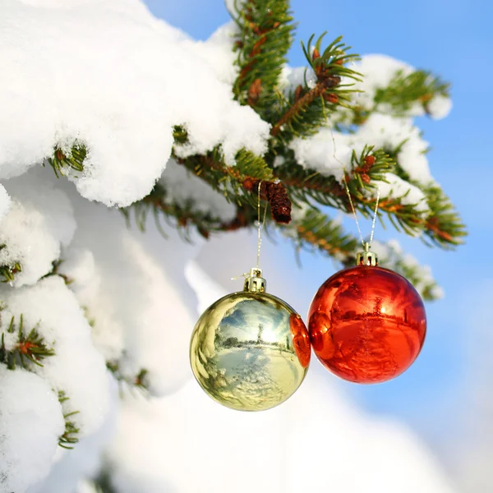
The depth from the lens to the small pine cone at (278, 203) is thirty-six centimetres.
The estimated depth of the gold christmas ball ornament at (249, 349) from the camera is thirty-five centimetres.
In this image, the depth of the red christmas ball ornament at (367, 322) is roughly thirty-seven centimetres.
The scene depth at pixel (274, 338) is thirty-six centimetres.
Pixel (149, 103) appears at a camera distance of thirty-seven centimetres.
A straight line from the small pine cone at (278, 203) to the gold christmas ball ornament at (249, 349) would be seven centimetres long.
